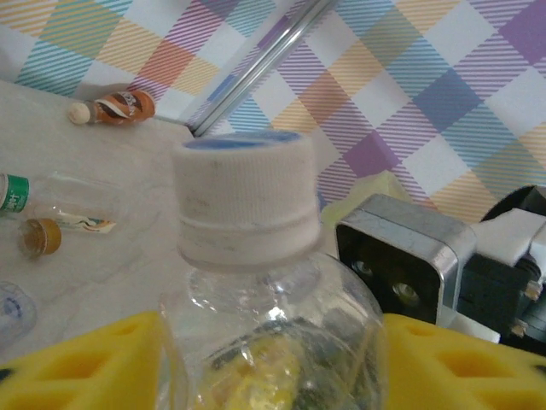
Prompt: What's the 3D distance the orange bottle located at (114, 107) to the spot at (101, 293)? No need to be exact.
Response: approximately 330 millimetres

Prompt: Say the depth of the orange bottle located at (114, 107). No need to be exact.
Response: approximately 571 millimetres

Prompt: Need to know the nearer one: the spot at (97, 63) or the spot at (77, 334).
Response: the spot at (77, 334)

